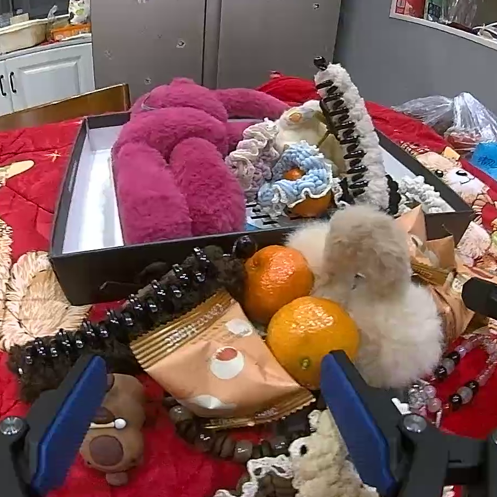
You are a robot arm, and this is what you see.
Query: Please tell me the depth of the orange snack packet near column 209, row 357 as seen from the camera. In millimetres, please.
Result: ~120 mm
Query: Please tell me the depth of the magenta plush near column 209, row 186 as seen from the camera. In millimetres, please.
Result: ~189 mm
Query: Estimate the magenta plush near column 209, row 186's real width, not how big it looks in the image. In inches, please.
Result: ~1.3 in
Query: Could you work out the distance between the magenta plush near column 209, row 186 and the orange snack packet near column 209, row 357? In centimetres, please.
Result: ~10.5 cm
